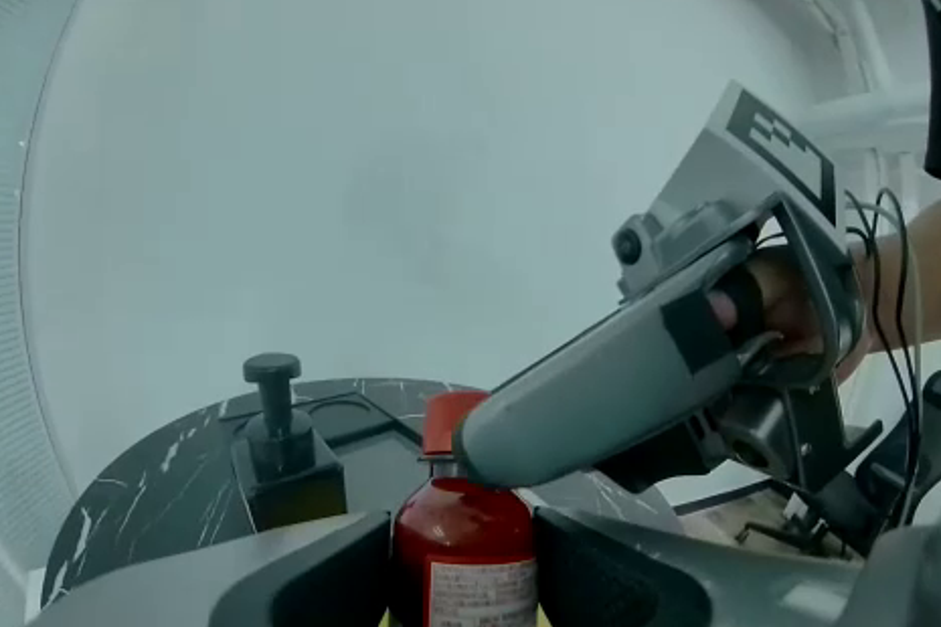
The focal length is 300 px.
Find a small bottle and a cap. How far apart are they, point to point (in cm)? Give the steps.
Small bottle: pixel (464, 599), depth ≈ 7.2 cm
Cap: pixel (448, 409), depth ≈ 9.2 cm
Difference in the image plane ≈ 5.2 cm
Depth difference = 9.2 − 7.2 = 2.0 cm
Total distance = √(difference in the image plane² + depth difference²) = √(5.2² + 2.0²) = 5.6 cm
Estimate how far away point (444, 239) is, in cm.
73.2
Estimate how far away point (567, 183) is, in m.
0.75
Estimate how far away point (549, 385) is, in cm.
7.1
